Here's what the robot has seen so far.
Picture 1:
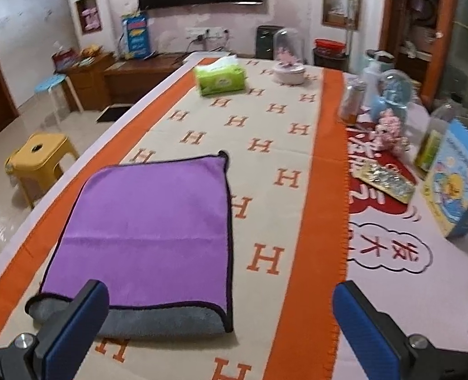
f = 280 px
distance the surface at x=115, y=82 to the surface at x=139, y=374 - 2.5 meters
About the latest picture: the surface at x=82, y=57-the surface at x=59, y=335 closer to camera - the surface at x=59, y=335
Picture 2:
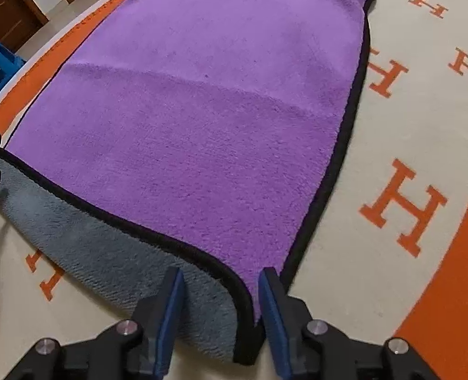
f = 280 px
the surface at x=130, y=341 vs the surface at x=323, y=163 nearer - the surface at x=130, y=341
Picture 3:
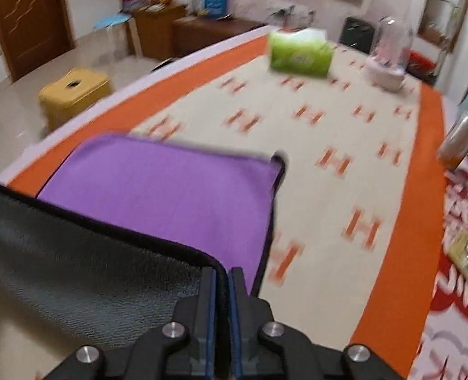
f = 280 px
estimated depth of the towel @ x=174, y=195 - 0.3 meters
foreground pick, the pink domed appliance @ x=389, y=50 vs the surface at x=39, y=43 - the pink domed appliance @ x=389, y=50
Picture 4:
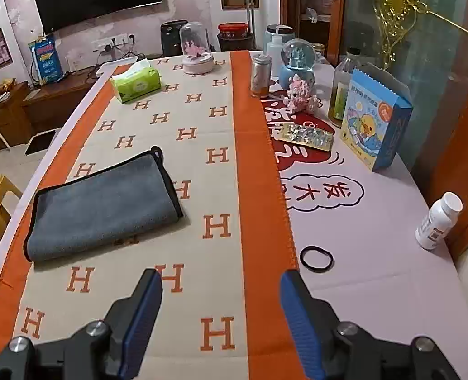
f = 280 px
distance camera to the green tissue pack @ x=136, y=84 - 0.7 meters
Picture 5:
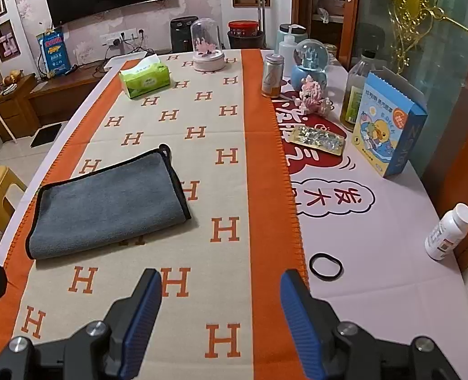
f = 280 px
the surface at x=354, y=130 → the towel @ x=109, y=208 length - 0.5 meters
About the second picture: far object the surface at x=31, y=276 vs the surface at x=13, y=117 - the surface at x=13, y=117
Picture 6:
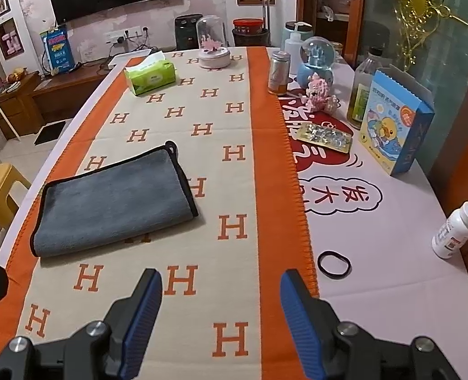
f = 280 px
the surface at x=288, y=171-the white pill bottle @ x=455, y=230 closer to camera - the white pill bottle @ x=455, y=230
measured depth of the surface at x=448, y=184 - 0.5 meters
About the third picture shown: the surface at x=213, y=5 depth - 2.0 meters
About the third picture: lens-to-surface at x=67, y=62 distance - 2.4 meters
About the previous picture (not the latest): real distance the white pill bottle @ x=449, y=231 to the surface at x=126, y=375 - 0.5 meters
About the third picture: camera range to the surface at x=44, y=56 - 2.4 meters
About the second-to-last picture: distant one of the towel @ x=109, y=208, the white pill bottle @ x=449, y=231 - the towel
